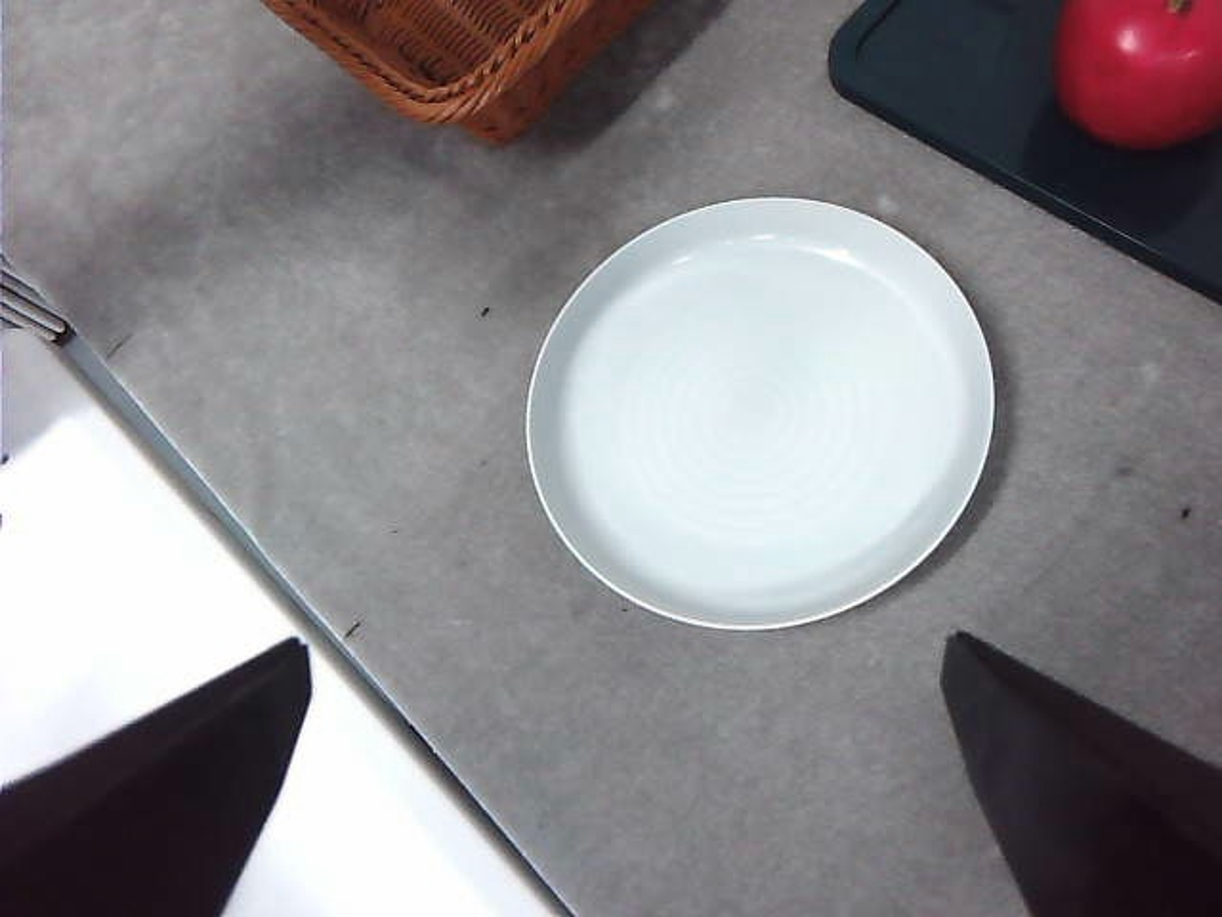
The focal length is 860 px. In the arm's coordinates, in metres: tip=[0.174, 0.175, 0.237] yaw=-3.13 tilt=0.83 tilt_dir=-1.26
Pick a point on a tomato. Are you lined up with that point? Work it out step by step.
Tomato: pixel (1144, 65)
Spot straight below the gripper: (799, 766)
Gap right in the picture ~ 0.143 m
Gap up in the picture ~ 0.228 m
Picture right, in the arm's axes = (cos(yaw), sin(yaw)) = (cos(-3.13), sin(-3.13)) = (-1.000, -0.012)
Picture up, in the arm's axes = (-sin(yaw), cos(yaw)) = (0.012, -1.000)
Move = gap right * picture right + gap up * picture up = 0.143 * (-1.000, -0.012) + 0.228 * (0.012, -1.000) = (-0.140, -0.230) m
Target = tip + move = (0.174, 0.175) + (-0.140, -0.230) = (0.034, -0.055) m
Distance to move = sqrt((-0.140)**2 + (-0.230)**2) = 0.269 m
Lined up (within 0.02 m)? 0.269 >= 0.02, so no
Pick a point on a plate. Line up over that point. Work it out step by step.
Plate: pixel (762, 409)
Spot straight below the gripper: (799, 766)
Gap right in the picture ~ -0.004 m
Gap up in the picture ~ 0.140 m
Picture right, in the arm's axes = (cos(yaw), sin(yaw)) = (cos(-3.13), sin(-3.13)) = (-1.000, -0.012)
Picture up, in the arm's axes = (-sin(yaw), cos(yaw)) = (0.012, -1.000)
Move = gap right * picture right + gap up * picture up = -0.004 * (-1.000, -0.012) + 0.140 * (0.012, -1.000) = (0.006, -0.140) m
Target = tip + move = (0.174, 0.175) + (0.006, -0.140) = (0.180, 0.035) m
Distance to move = sqrt(0.006**2 + (-0.140)**2) = 0.140 m
Lined up to begin with (within 0.02 m)? 0.140 >= 0.02, so no
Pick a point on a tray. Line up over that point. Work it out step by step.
Tray: pixel (955, 98)
Spot straight below the gripper: (799, 766)
Gap right in the picture ~ 0.087 m
Gap up in the picture ~ 0.278 m
Picture right, in the arm's axes = (cos(yaw), sin(yaw)) = (cos(-3.13), sin(-3.13)) = (-1.000, -0.012)
Picture up, in the arm's axes = (-sin(yaw), cos(yaw)) = (0.012, -1.000)
Move = gap right * picture right + gap up * picture up = 0.087 * (-1.000, -0.012) + 0.278 * (0.012, -1.000) = (-0.084, -0.279) m
Target = tip + move = (0.174, 0.175) + (-0.084, -0.279) = (0.090, -0.104) m
Distance to move = sqrt((-0.084)**2 + (-0.279)**2) = 0.291 m
Lined up to begin with (within 0.02 m)? 0.291 >= 0.02, so no
